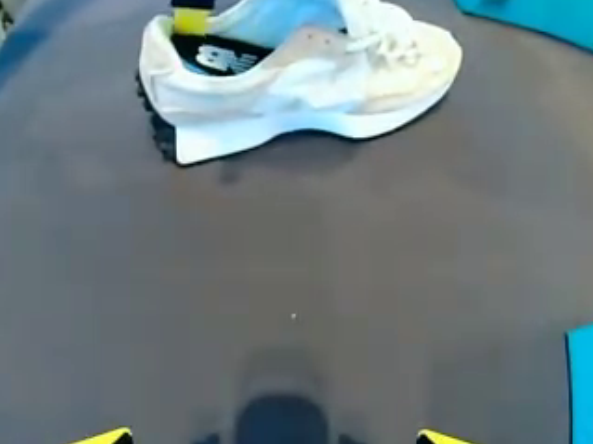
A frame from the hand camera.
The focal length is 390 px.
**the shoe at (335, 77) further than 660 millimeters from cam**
Nope

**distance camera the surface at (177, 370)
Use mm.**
~262 millimeters

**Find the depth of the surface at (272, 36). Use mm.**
~304 millimeters

